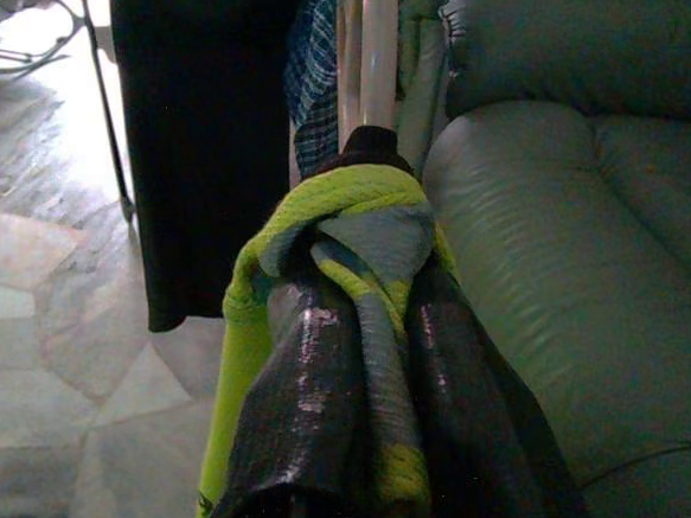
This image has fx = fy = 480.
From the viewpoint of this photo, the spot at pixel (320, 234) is 3.0 in away.
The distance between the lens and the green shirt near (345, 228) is 2.9 in.
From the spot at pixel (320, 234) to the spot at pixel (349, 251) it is 0.2 in.
